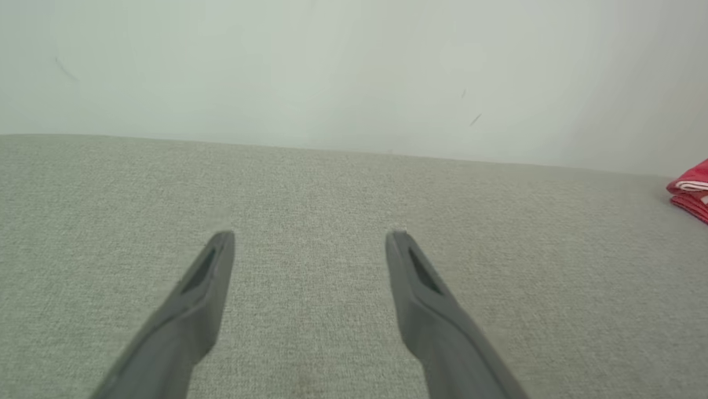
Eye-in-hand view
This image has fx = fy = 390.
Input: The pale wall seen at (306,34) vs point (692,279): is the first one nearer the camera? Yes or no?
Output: no
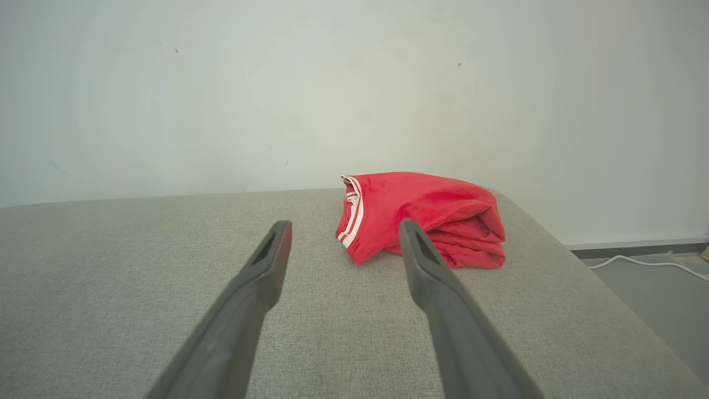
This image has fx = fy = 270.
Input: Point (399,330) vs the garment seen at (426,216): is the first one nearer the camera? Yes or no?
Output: yes
